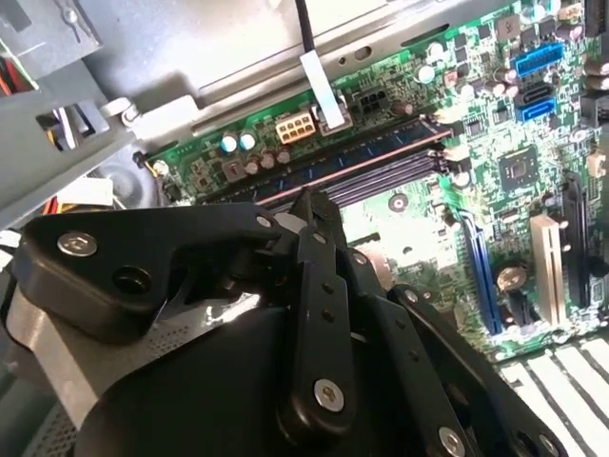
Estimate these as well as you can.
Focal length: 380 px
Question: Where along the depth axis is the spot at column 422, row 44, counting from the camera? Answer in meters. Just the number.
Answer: 0.186

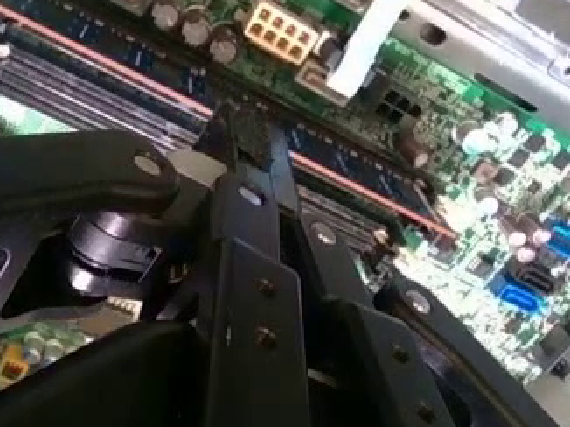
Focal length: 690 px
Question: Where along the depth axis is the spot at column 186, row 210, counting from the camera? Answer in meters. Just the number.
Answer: 0.113

